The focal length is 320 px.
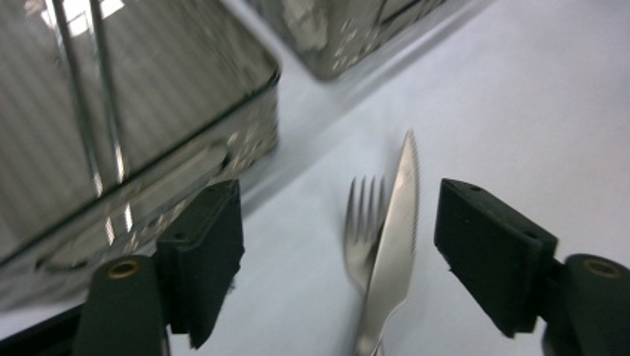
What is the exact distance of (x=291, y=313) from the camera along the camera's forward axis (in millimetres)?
175

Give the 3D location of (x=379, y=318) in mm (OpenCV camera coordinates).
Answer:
(35, 77, 176)

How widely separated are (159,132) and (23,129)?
79 mm

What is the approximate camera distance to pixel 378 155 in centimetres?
20.1

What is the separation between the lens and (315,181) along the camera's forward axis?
19.4cm

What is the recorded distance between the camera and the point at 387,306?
17.8cm

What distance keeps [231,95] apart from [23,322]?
0.532 feet

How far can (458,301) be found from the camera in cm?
18.4

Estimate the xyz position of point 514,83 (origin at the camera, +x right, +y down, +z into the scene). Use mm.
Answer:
(138, -66, 221)

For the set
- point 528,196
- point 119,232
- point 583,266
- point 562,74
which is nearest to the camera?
point 583,266

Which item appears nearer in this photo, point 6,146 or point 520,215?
point 520,215

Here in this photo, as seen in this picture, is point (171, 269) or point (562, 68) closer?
point (171, 269)

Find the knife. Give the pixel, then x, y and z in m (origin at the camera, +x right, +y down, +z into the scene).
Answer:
(393, 245), at (0.044, 0.038, 0.182)

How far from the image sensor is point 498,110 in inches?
8.48

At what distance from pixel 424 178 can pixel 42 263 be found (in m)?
0.189

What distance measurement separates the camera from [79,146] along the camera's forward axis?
18.8 centimetres

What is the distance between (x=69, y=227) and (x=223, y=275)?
0.218ft

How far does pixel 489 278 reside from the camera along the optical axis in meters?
0.077
